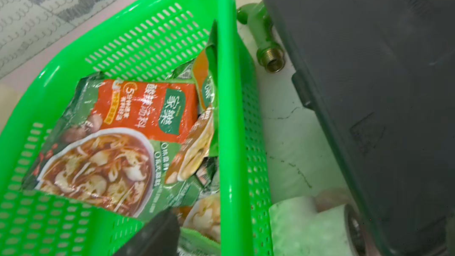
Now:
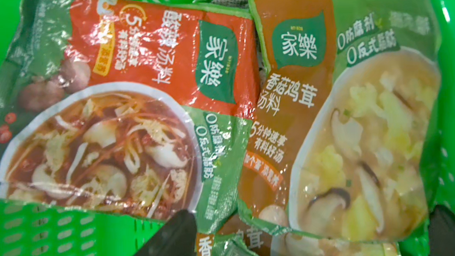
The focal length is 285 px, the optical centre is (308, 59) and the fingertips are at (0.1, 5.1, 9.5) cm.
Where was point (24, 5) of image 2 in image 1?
[77, 86]
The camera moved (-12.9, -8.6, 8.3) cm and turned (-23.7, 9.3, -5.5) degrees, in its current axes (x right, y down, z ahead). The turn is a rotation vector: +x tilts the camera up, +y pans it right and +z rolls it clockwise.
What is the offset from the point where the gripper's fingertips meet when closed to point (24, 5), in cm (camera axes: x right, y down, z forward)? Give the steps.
Same point in image 1: (77, 86)
Lens distortion: small, but non-square pixels can throw off triangulation
Depth by eye ≈ 16.3 cm
Right of the camera ≈ -16.3 cm
Down from the camera ≈ -2.9 cm
From the fingertips = (right, down, depth) − fingertips = (-16.3, -2.9, 16.3) − (0.1, 5.1, 9.5) = (-16.4, -8.0, 6.8) cm
Between the fingers? no
